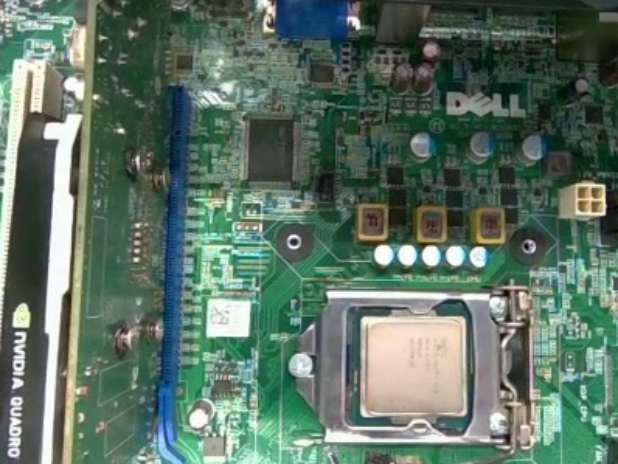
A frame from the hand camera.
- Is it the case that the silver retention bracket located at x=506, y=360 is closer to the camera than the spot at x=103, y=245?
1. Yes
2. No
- 2
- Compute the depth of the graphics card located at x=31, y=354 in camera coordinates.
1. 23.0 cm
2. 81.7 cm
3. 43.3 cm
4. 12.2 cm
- 4
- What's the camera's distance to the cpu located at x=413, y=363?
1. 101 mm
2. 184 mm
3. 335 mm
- 2
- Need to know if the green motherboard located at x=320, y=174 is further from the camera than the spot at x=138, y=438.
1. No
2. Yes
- 2
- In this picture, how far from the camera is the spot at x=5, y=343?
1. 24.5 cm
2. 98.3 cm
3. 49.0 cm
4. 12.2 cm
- 4
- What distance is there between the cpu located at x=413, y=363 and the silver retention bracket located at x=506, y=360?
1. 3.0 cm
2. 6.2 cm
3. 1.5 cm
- 1
